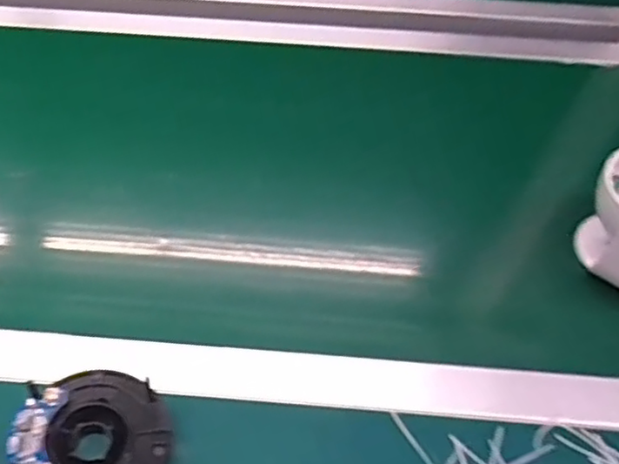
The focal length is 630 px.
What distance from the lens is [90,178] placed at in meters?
1.206

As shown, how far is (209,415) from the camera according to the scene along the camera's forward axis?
42.3cm

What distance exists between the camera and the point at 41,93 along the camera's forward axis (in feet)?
3.581

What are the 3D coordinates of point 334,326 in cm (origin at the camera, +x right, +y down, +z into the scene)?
(3.5, 19.0, 130.6)

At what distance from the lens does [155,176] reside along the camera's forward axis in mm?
1211

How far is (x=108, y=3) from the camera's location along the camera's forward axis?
2.789ft

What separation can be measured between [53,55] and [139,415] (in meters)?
0.861

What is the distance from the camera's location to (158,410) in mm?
401

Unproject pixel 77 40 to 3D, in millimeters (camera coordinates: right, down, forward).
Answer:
(-403, -328, 1044)

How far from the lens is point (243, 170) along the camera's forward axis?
1209 mm

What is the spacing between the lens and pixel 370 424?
443 millimetres

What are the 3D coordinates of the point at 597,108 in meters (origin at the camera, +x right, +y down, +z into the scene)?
(0.340, -0.150, 0.883)

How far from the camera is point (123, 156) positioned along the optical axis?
1.180 metres
